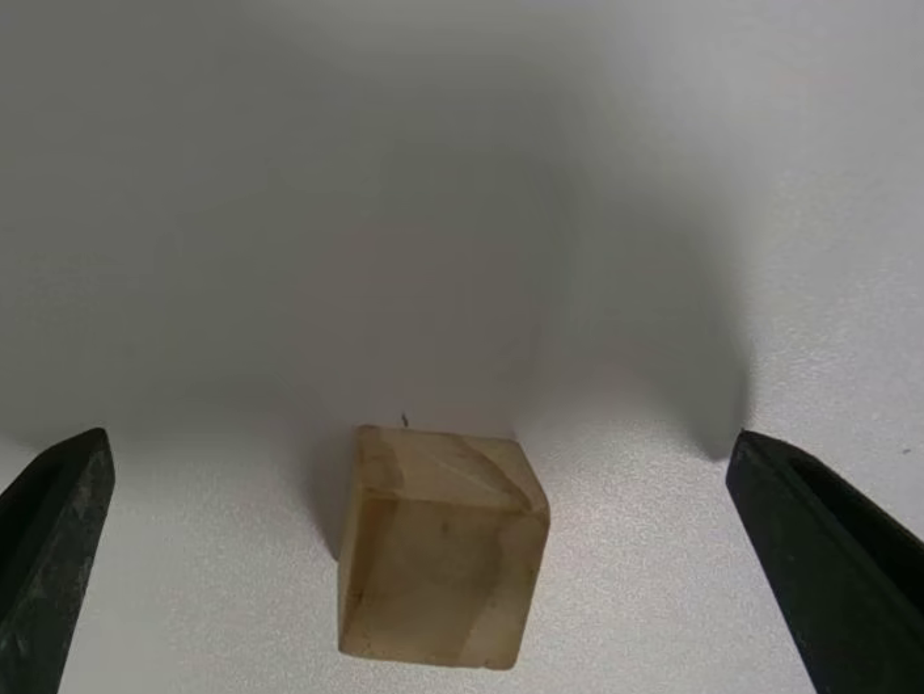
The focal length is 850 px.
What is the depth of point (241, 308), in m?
0.122
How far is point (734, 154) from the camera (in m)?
0.114
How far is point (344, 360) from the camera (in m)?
0.126
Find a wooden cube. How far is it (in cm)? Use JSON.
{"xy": [447, 520], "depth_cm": 10.8}
